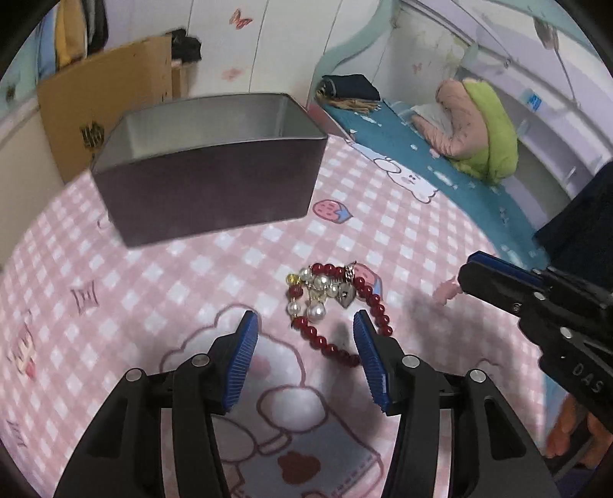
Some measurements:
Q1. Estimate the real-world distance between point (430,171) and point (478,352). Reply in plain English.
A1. Around 1.018 metres, point to point.

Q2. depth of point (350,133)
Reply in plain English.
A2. Around 0.990 metres.

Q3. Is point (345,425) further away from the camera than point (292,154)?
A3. no

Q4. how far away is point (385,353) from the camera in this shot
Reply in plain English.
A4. It's roughly 0.084 metres from the lens.

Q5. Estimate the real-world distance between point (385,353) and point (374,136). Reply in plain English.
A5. approx 1.134 metres

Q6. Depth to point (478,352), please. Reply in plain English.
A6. Depth: 0.142 metres.

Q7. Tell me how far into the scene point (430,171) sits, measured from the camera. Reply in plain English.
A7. Roughly 0.939 metres from the viewpoint.

